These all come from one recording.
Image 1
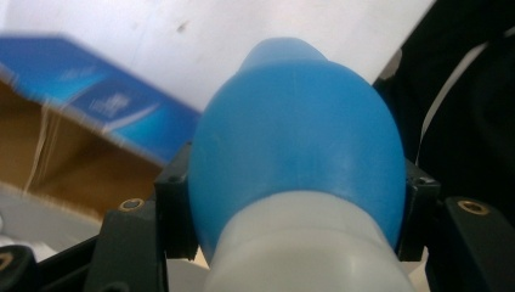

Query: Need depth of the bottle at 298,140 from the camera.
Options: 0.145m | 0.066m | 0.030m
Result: 0.066m
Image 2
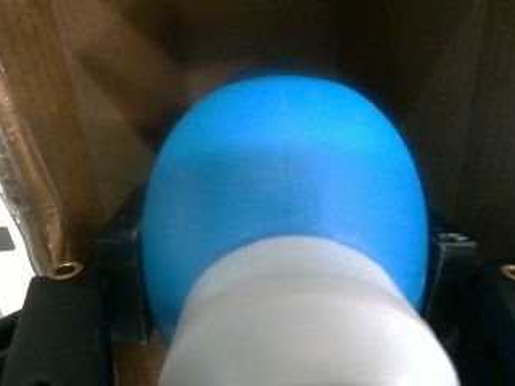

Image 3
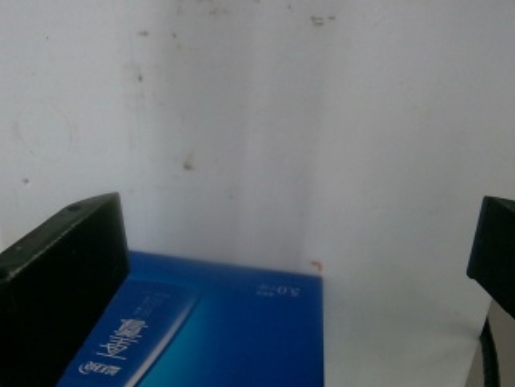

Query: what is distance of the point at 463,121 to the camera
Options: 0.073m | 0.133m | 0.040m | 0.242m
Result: 0.242m
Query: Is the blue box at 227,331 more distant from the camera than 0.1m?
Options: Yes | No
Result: Yes
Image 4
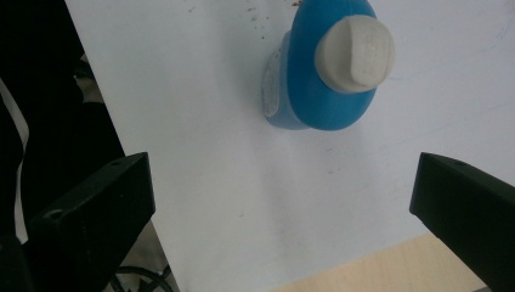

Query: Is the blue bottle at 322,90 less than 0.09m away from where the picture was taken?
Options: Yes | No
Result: No
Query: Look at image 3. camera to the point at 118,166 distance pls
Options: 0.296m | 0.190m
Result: 0.296m
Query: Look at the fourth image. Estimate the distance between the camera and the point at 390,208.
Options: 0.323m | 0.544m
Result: 0.323m
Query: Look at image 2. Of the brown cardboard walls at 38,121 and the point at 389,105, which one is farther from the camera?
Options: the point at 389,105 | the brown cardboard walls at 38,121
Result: the point at 389,105
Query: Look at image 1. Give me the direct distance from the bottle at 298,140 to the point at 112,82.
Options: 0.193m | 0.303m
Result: 0.303m
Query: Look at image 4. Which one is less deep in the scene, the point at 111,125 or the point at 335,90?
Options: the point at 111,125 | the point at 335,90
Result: the point at 335,90
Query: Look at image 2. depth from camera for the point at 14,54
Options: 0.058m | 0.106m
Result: 0.058m
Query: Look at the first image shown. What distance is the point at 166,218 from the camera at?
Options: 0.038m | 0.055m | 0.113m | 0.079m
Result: 0.079m
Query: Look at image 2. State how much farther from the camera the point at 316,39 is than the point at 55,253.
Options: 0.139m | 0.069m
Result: 0.139m
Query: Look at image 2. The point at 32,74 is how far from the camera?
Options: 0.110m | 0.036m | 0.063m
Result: 0.063m
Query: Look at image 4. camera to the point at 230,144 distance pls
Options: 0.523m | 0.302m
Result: 0.302m
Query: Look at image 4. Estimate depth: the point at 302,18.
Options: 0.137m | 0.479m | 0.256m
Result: 0.137m
